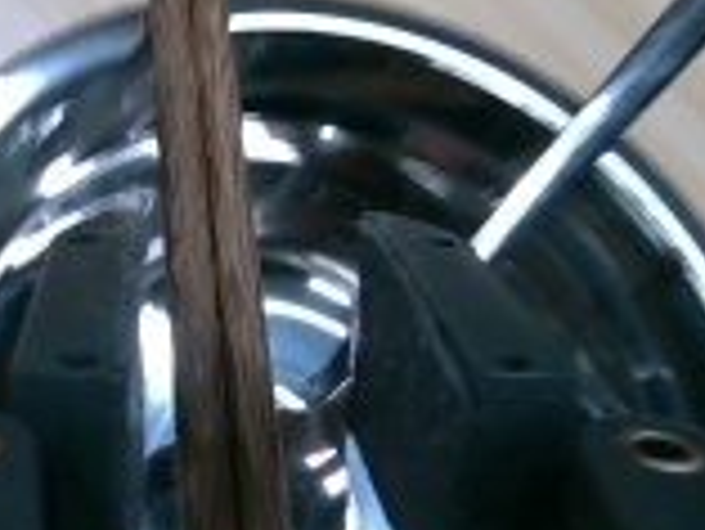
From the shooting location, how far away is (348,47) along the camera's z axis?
15.9cm

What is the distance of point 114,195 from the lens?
0.144 meters

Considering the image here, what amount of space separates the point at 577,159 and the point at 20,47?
0.365 ft

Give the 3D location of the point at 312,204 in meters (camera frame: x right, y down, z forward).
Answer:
(-0.008, -0.010, 0.169)

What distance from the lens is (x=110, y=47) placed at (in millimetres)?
140

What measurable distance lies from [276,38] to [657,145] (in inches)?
4.95

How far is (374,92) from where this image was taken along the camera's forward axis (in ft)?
0.539

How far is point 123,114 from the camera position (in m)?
0.140

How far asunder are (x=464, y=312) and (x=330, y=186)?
86mm

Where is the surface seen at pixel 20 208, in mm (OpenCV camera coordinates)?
(-47, -8, 133)

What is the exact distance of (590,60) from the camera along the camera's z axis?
253 millimetres

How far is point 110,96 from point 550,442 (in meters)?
0.089

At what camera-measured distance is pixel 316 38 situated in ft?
0.515

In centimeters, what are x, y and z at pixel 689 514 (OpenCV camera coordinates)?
(2.2, 1.7, 7.0)

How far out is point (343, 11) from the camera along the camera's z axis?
0.160 meters

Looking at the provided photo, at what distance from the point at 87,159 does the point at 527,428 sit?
8.4 cm

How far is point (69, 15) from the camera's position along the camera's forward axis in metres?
0.202
